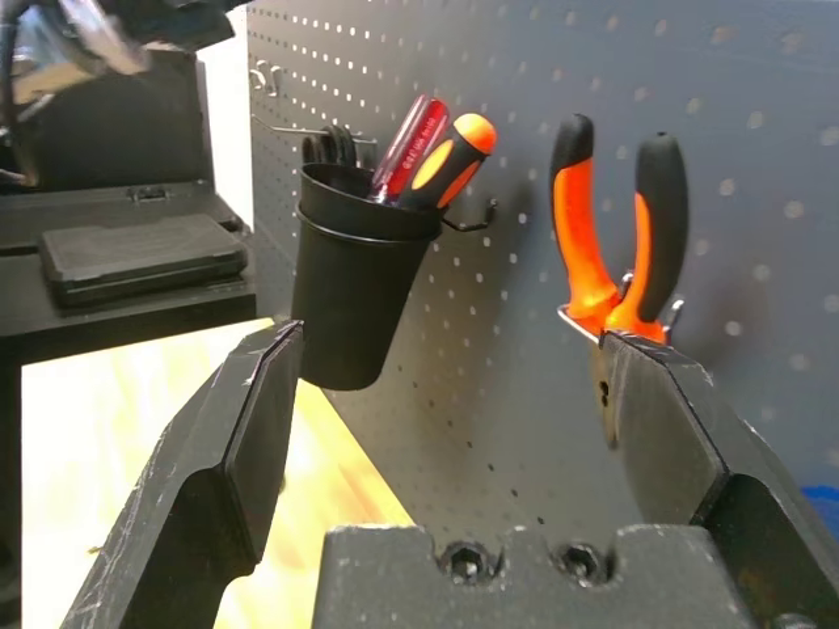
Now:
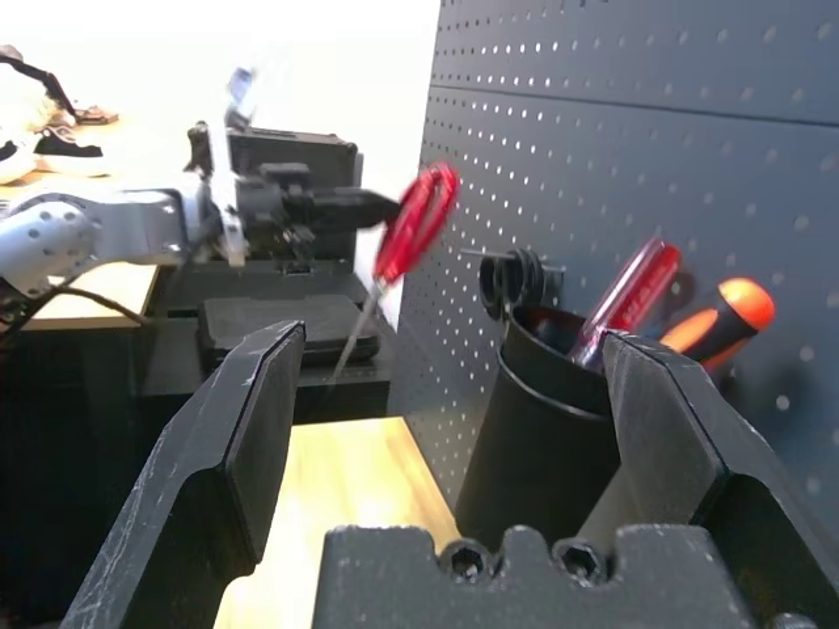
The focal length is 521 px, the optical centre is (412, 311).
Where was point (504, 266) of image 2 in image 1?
[320, 143]
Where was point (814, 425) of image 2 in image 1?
[540, 229]
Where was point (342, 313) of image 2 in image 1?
[205, 233]
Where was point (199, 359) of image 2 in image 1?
[49, 295]
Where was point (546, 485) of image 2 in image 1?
[348, 307]
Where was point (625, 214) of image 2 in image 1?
[412, 80]
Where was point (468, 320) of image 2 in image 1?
hidden
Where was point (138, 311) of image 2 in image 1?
out of view
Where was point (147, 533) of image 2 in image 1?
on the gripper
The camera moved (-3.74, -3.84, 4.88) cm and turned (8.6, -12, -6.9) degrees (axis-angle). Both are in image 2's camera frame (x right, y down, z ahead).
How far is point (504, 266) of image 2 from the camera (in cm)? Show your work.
Same point in image 1: (320, 143)
Lens distortion: small
With the camera's turn undone = (320, 143) rotated by (-8.6, 12, 6.9) degrees = (447, 224)
Parallax in x = 447 − 504 = -57 px
Pixels from centre = 447 − 412 = 35 px
Depth = (focal length × move right − pixels from centre × move ahead) / parallax = (521 × (-3.74) − 35 × 4.88) / (-57) = (-1948.54 − 170.8) / (-57) = -2119.34 / (-57) = 37.2 cm
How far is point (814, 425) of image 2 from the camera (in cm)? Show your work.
Same point in image 1: (540, 229)
Lens distortion: small
With the camera's turn undone = (540, 229) rotated by (-8.6, 12, 6.9) degrees = (667, 329)
Parallax in x = 667 − 814 = -147 px
Pixels from centre = 667 − 412 = 255 px
Depth = (focal length × move right − pixels from centre × move ahead) / parallax = (521 × (-3.74) − 255 × 4.88) / (-147) = (-1948.54 − 1244.4) / (-147) = -3192.94 / (-147) = 21.7 cm
